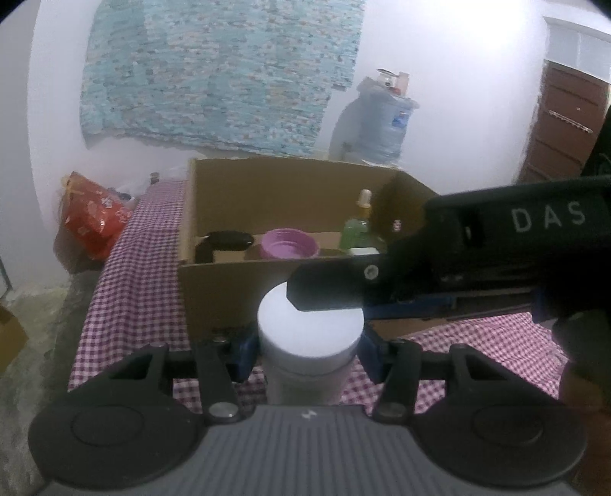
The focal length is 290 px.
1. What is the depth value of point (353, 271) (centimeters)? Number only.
12.1
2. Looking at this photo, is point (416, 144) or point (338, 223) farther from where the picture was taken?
point (416, 144)
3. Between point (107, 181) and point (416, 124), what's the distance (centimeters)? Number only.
184.4
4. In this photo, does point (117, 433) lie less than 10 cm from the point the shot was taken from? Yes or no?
Yes
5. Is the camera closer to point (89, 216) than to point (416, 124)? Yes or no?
Yes
